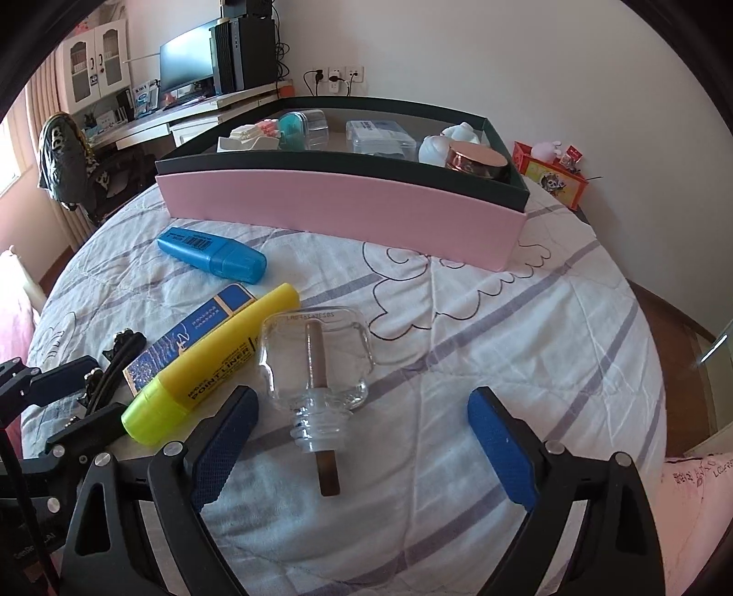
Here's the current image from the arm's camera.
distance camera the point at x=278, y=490 about 8.9 centimeters
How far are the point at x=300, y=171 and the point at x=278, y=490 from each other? about 16.5 centimeters
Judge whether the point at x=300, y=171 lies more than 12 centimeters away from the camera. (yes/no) yes
